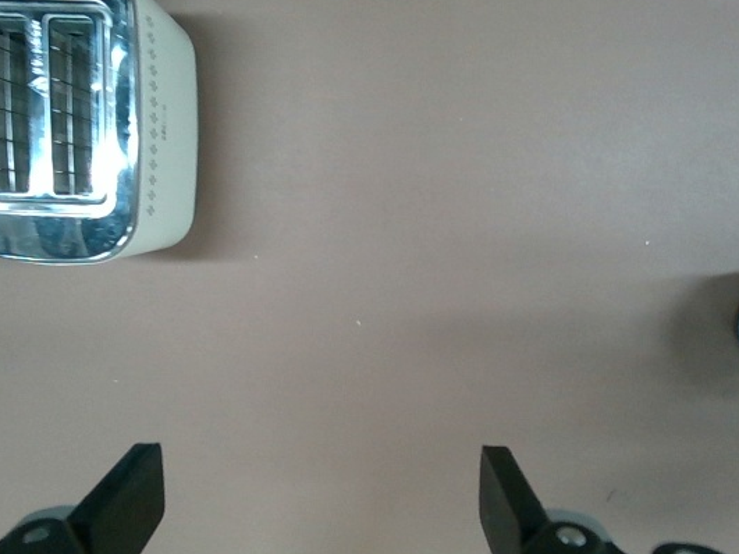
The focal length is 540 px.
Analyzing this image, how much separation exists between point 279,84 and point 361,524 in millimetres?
530

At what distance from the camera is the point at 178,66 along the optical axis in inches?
19.96

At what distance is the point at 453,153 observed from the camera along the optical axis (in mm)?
606

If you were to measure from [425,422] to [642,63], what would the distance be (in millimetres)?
474

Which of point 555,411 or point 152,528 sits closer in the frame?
point 152,528

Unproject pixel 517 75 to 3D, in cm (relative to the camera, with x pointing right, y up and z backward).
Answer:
(16.2, 22.2, -59.7)

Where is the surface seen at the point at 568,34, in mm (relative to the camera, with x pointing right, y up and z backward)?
(218, 266, -592)

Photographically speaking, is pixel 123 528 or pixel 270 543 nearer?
pixel 123 528

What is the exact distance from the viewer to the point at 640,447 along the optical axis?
2.143 ft

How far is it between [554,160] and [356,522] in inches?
19.26

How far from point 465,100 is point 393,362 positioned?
12.14 inches

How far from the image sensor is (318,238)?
0.62m

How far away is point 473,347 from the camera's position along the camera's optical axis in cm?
63.5

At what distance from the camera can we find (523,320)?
24.87 inches

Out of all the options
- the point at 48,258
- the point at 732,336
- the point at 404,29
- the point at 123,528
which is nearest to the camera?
the point at 123,528

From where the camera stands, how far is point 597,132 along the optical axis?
60.6 centimetres

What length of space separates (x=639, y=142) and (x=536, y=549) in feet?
1.99

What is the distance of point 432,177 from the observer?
0.61m

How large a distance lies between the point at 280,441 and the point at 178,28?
469 mm

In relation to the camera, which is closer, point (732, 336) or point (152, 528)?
point (152, 528)

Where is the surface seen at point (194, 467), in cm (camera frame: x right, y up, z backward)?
(-21.4, -23.1, -64.9)

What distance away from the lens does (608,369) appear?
0.64 meters

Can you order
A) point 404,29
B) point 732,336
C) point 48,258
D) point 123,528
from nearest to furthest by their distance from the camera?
point 123,528 → point 48,258 → point 404,29 → point 732,336
